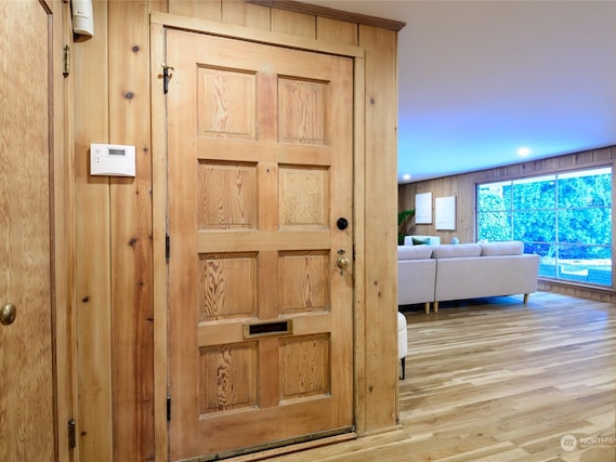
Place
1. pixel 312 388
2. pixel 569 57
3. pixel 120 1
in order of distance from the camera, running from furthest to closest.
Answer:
1. pixel 569 57
2. pixel 312 388
3. pixel 120 1

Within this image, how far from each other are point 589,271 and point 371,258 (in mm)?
5865

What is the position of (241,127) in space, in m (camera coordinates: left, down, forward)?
(0.32, -0.50, 1.74)

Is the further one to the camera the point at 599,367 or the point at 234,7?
the point at 599,367

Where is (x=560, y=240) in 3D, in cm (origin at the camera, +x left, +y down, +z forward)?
(-437, 17, 649)

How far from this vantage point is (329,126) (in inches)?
73.5

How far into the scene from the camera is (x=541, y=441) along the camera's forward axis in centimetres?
195

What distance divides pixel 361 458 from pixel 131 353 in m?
1.19

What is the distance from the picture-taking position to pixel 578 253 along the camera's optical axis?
20.4ft

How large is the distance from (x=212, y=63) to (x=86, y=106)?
0.58 meters

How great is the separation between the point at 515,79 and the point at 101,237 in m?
3.18

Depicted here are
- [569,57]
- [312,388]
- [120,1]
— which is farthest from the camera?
[569,57]

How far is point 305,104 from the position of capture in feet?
6.06

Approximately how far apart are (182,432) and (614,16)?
3079mm

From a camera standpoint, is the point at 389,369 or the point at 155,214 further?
the point at 389,369

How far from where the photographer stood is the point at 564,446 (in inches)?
75.5

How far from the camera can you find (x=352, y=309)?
192 centimetres

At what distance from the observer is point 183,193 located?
1627 mm

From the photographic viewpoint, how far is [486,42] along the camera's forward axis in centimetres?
232

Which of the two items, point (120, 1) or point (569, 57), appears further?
point (569, 57)

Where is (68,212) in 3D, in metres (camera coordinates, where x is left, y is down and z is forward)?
(0.94, -0.07, 1.39)

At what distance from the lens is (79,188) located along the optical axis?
1468mm

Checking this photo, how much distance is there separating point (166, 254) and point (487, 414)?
2.07 meters
